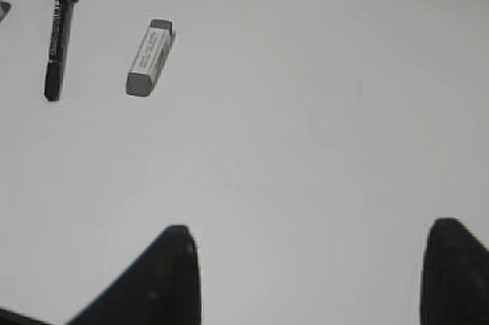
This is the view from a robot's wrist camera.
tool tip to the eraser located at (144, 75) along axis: 30.8 cm.
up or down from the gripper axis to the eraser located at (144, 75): Down.
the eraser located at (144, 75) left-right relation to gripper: Left.
